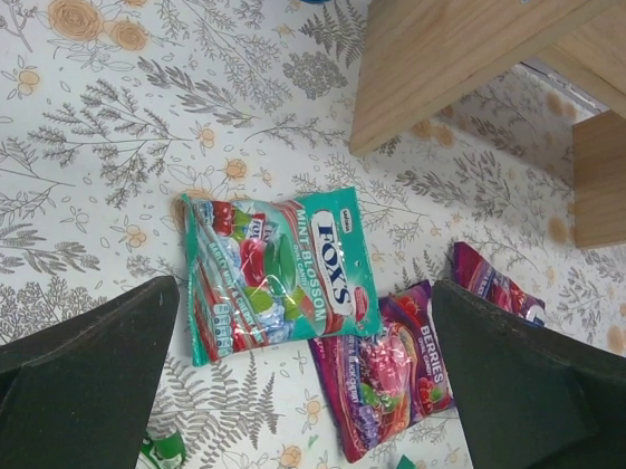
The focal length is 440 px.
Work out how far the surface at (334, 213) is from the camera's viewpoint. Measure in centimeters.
40.8
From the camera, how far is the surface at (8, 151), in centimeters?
30.8
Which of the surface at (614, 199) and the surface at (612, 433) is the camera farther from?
surface at (614, 199)
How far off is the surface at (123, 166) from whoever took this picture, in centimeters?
34.4
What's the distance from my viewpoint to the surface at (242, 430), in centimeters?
34.9
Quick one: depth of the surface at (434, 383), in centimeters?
40.5
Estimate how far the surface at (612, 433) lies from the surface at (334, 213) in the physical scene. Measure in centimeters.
35.0
